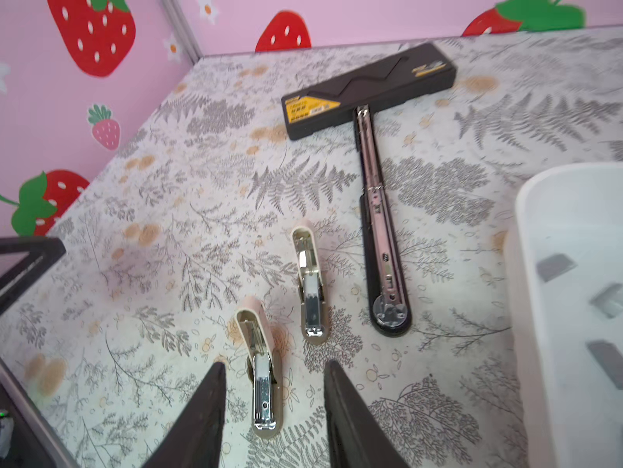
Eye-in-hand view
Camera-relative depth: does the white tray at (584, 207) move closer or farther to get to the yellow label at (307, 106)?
farther
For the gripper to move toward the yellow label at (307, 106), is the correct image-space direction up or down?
up
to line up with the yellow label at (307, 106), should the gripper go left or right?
right
